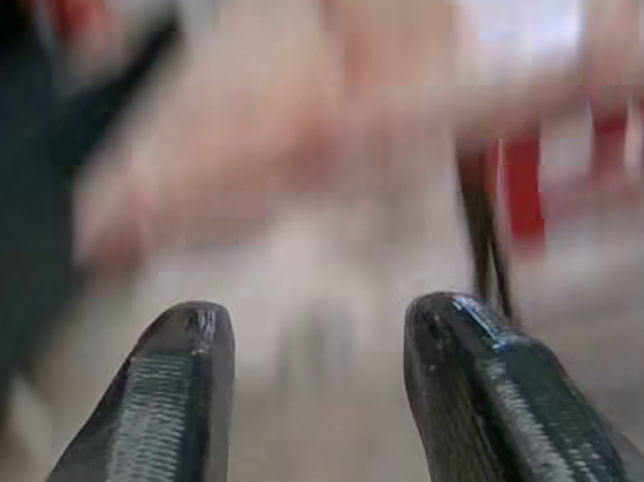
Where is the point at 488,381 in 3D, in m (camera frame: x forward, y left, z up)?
(0.070, -0.017, -0.015)

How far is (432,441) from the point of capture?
0.089 metres

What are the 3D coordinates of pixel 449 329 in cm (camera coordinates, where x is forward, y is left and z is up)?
(8.4, -1.6, -1.1)

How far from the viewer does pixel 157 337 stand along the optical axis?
0.255 feet

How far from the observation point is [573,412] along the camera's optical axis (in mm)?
65

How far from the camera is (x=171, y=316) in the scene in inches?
3.33

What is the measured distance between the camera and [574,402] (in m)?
0.067

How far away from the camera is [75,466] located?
60 mm

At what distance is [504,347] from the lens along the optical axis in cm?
7.6

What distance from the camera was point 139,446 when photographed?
0.059 meters

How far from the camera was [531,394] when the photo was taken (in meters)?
0.068

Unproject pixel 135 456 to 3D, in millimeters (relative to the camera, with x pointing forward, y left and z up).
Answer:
(58, 17, -19)
